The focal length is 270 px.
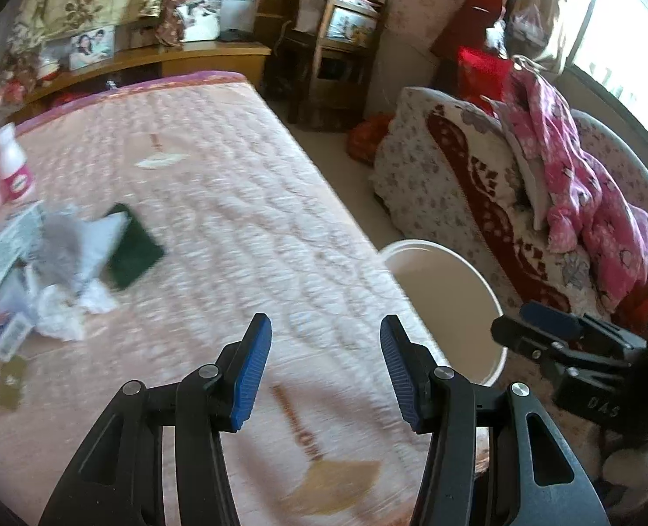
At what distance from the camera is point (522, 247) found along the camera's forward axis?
51.8cm

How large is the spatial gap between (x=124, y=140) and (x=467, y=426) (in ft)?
1.528

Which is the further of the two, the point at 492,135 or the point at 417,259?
the point at 492,135

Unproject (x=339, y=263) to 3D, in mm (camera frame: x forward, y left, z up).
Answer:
(250, -14, -1)

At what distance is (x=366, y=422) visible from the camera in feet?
0.552

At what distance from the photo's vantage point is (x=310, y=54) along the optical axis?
3.321ft

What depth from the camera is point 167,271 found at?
7.84 inches

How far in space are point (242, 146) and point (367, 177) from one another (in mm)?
914

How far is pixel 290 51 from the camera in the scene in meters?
1.169

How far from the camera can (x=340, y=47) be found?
1041 mm

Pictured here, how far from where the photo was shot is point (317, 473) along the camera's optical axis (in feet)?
0.455

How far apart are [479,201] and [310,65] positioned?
1014 millimetres

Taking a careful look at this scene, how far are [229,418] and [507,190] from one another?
2.422 ft

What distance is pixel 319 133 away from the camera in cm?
131.1

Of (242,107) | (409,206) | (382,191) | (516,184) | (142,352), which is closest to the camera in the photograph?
(142,352)

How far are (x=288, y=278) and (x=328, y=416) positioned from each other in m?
0.116

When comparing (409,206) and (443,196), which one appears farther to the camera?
(409,206)

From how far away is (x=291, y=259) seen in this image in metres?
0.240

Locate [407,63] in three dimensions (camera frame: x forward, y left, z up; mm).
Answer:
(1166, -474, 1124)

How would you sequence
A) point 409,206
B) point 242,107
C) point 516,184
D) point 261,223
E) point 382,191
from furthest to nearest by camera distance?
point 382,191 > point 409,206 > point 516,184 > point 242,107 > point 261,223

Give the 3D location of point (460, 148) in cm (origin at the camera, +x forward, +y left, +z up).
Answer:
(61.0, -36.7, 30.5)

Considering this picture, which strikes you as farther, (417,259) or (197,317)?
(417,259)

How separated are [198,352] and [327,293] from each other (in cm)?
11.6
